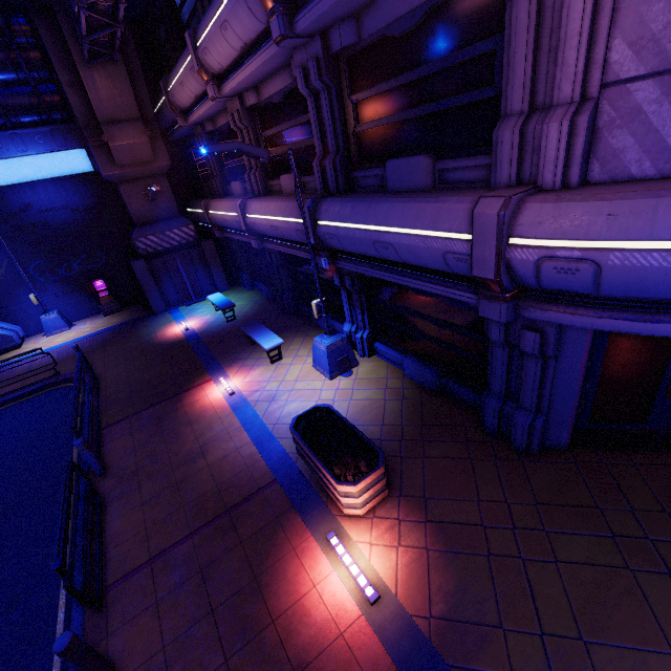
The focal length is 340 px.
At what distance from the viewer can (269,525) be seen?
6.02 m

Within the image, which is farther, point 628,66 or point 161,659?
point 161,659

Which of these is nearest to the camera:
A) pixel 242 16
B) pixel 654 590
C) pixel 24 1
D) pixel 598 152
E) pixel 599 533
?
pixel 598 152

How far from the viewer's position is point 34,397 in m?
12.1

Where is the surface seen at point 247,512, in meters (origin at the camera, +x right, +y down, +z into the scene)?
(-1.65, 3.34, 6.34)

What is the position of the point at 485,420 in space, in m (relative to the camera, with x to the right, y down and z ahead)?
(3.09, 1.76, 6.90)

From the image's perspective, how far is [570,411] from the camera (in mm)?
5879

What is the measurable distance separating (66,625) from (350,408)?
6.23 m

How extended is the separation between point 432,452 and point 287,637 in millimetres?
3847

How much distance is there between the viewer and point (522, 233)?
4.11 meters

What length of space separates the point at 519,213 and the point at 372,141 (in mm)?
4341

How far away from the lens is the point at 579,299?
14.3ft

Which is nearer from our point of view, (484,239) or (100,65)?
(484,239)

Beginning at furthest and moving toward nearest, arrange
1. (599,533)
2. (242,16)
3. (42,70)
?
(42,70), (242,16), (599,533)

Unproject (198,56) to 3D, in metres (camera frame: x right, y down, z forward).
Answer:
(-3.96, -8.08, 9.70)

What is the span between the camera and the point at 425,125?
19.8 feet

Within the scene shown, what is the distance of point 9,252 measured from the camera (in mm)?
15727

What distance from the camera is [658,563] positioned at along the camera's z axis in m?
4.55

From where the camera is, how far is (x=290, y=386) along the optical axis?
31.6ft

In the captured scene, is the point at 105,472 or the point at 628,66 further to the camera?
the point at 105,472

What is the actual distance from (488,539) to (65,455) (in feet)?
33.9

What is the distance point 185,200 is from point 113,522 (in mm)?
17826

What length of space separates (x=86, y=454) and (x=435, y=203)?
882 cm
